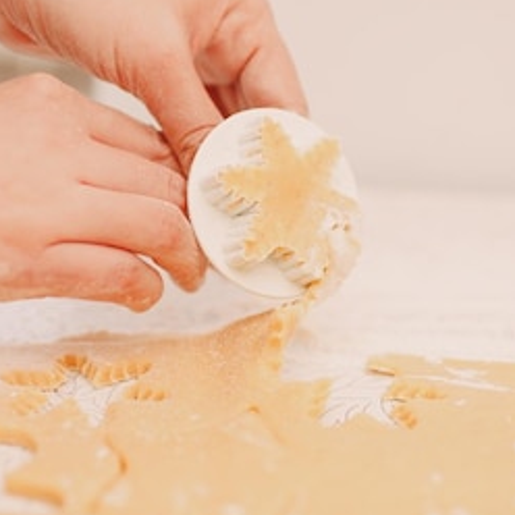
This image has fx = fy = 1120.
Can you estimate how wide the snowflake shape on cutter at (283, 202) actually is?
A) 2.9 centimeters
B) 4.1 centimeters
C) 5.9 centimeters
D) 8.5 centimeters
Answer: C
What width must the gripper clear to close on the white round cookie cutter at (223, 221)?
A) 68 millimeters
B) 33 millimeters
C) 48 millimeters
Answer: A
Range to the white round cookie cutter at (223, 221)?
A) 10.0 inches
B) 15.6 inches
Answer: B
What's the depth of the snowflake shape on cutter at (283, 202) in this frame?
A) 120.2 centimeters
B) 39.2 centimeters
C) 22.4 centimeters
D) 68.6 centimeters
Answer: B
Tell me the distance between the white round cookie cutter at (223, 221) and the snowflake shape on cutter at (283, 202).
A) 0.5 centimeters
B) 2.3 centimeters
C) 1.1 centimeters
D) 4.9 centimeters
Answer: B
